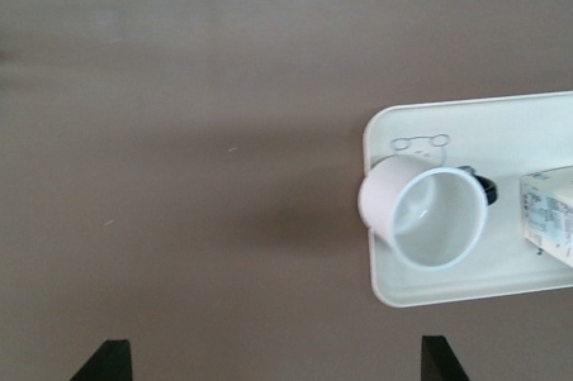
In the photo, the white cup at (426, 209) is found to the right of the gripper.
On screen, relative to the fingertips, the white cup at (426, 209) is higher.
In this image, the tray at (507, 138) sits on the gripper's right.
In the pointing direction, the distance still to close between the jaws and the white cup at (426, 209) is 36 cm.
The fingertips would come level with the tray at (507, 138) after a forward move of 35 cm.
